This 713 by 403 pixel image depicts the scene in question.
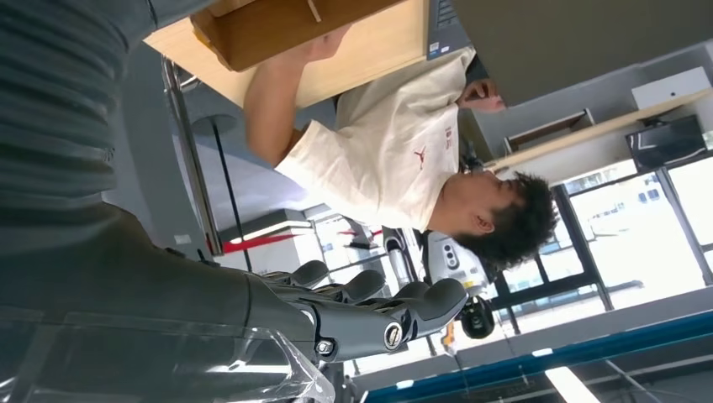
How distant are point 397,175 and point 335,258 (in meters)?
5.452

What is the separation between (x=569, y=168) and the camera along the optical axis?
277.7 centimetres

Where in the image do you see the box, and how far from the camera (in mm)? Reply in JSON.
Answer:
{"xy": [270, 28], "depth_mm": 337}

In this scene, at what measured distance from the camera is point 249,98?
2.083 feet

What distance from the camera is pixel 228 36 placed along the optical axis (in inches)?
13.59

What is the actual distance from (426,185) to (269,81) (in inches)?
17.79

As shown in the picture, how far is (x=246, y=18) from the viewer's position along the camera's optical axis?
343mm

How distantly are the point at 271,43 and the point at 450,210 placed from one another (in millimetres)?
663

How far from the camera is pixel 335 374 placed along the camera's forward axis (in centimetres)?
341.0

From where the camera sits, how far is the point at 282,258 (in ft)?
17.435

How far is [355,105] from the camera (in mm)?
877

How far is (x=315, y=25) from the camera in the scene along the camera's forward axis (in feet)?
1.073

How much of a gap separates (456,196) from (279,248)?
4.695 metres

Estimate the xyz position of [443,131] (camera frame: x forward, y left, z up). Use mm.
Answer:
(945, -229, 194)

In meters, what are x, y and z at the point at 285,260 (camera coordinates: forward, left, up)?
(5.306, 1.031, -0.806)
